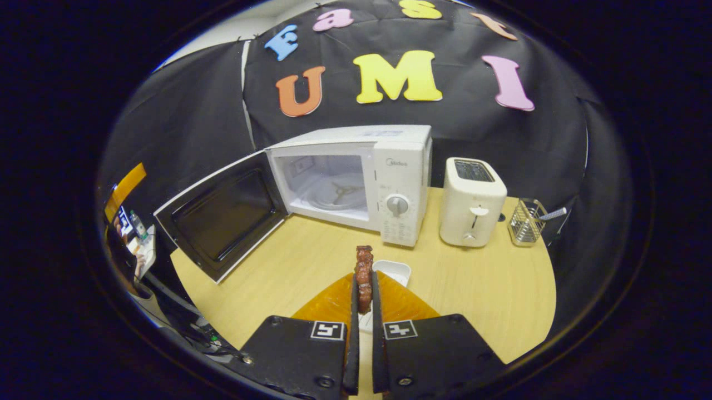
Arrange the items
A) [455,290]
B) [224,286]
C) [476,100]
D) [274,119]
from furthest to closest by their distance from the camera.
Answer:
[274,119]
[476,100]
[224,286]
[455,290]

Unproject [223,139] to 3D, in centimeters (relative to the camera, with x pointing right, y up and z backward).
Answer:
(-79.4, 43.7, -76.7)

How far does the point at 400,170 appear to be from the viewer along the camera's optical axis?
11.58 inches

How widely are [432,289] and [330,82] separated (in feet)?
3.043

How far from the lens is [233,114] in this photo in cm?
75.3

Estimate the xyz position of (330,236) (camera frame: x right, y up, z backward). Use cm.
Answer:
(-7.4, -9.8, -46.6)

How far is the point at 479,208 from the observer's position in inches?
11.82

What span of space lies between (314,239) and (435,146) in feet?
2.003

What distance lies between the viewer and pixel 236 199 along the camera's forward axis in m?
0.381

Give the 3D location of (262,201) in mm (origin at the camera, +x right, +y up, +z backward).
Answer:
(-279, 9, -471)

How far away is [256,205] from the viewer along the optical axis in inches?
17.67

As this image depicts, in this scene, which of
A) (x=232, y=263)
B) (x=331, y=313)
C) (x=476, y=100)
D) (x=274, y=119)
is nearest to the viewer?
(x=331, y=313)

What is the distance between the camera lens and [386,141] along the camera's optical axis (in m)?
0.299

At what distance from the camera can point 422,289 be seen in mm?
290

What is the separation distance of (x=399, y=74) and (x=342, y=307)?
820 mm

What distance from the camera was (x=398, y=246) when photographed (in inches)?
15.94

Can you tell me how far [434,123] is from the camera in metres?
0.601

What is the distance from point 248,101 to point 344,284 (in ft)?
4.039

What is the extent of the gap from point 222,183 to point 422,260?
0.496 metres

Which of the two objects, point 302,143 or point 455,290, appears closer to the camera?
point 455,290

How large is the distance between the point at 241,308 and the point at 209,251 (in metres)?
0.177

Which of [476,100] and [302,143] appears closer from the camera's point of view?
[302,143]

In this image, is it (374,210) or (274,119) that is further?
(274,119)
